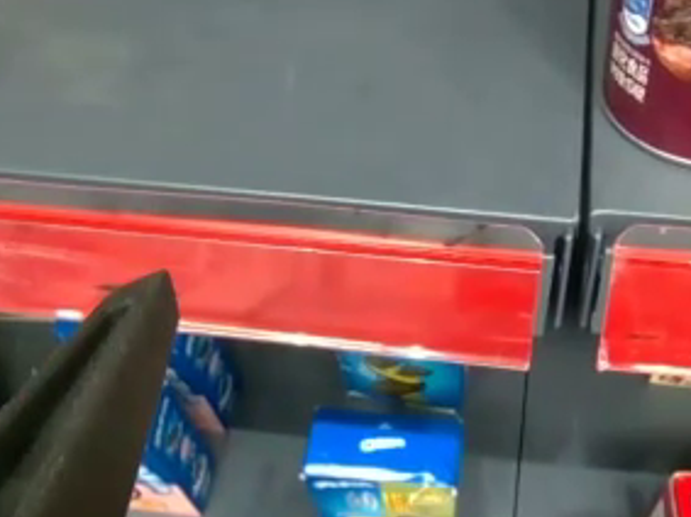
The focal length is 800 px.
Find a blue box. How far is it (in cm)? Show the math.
Pixel: (382, 459)
Endpoints: (303, 471), (457, 482)
Span in the image = √((457 − 303)² + (482 − 471)²) = 154 px
True span ≈ 9.6 cm
Distance = focal length × true span ÷ span in the image = 800 × 9.6 ÷ 154 = 49.9 cm
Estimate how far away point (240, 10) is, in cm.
28.8
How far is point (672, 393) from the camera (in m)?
0.644
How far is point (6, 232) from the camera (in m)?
0.251
